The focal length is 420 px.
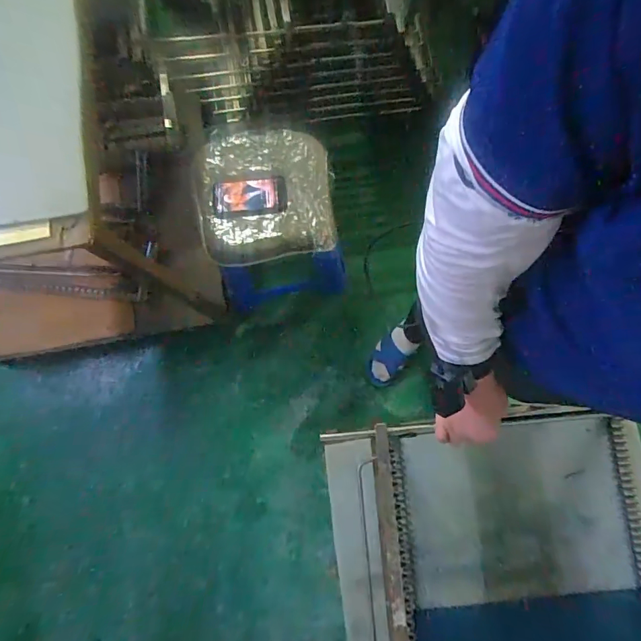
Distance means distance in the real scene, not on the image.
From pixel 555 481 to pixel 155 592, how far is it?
3.419 feet

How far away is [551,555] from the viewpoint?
0.739m

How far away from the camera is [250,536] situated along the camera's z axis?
1.221 metres

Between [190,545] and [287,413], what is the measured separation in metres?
0.430

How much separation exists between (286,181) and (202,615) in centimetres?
113.5

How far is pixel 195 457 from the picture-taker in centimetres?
125.1

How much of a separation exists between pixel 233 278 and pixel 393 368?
546 mm

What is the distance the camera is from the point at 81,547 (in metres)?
1.151

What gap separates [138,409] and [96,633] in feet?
1.787

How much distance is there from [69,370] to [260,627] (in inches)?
35.22

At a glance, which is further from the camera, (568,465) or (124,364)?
(124,364)

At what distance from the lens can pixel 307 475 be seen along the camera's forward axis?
4.111 feet

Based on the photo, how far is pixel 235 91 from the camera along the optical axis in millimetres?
1084

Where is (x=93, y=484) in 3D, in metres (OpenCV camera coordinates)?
(-0.634, 0.457, 1.237)

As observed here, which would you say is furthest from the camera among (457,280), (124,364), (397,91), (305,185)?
(124,364)

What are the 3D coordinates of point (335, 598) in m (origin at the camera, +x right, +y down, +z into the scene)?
(0.044, 0.751, 1.182)

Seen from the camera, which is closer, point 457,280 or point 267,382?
point 457,280

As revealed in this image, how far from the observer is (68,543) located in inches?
45.02

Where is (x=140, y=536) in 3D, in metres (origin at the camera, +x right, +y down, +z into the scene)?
(-0.482, 0.578, 1.188)

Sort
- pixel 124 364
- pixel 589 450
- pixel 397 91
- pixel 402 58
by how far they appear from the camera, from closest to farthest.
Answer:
1. pixel 589 450
2. pixel 402 58
3. pixel 397 91
4. pixel 124 364

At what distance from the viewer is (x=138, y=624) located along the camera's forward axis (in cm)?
113.9

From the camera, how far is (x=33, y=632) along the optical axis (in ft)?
3.526

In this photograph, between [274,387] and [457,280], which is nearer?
[457,280]
